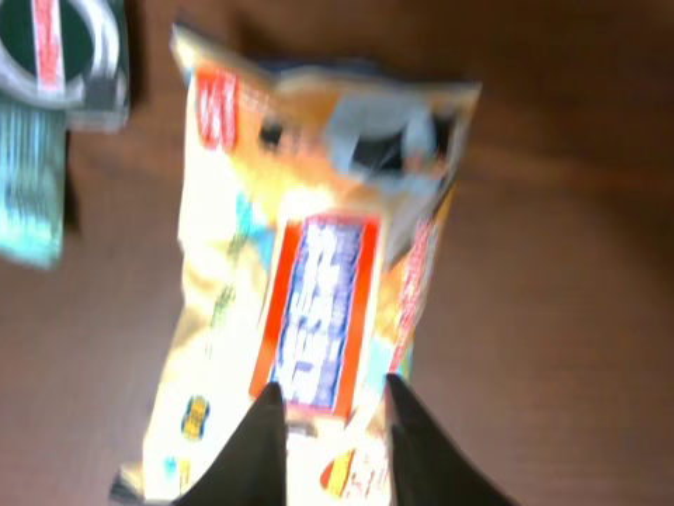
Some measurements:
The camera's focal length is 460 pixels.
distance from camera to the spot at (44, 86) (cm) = 18.3
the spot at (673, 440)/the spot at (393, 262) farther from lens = spot at (673, 440)
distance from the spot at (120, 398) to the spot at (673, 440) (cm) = 29.0
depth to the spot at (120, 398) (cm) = 22.8
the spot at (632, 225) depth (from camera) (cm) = 23.8
